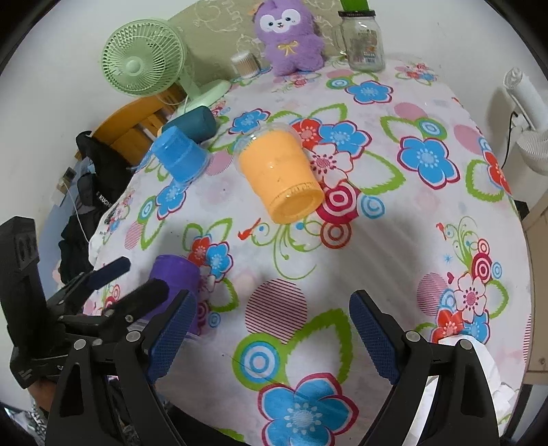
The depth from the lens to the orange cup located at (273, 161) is 17.7 cm.
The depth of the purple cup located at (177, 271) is 18.6 cm.
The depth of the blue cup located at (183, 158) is 27.3 cm.
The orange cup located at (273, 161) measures 5.8 cm across.
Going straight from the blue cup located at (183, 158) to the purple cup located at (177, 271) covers 17.4 cm.
